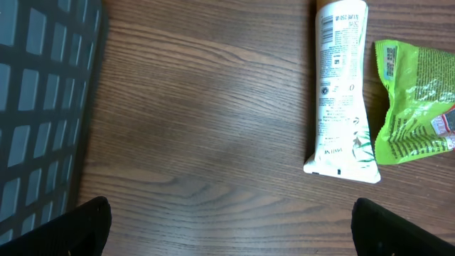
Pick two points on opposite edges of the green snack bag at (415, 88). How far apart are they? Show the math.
True span ≈ 12.2 cm
Edges: (415, 46), (415, 158)
Apparent span = 158 − 46 = 112 px
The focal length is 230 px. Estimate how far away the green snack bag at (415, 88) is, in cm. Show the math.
Distance = focal length × true span ÷ apparent span = 230 × 12.2 ÷ 112 = 25.1 cm
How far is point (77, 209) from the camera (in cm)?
7.9
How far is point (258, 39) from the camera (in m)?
0.27
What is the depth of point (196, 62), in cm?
26.7
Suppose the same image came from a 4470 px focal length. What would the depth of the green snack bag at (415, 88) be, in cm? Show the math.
Distance = focal length × true span ÷ apparent span = 4470 × 12.2 ÷ 112 = 486.9 cm
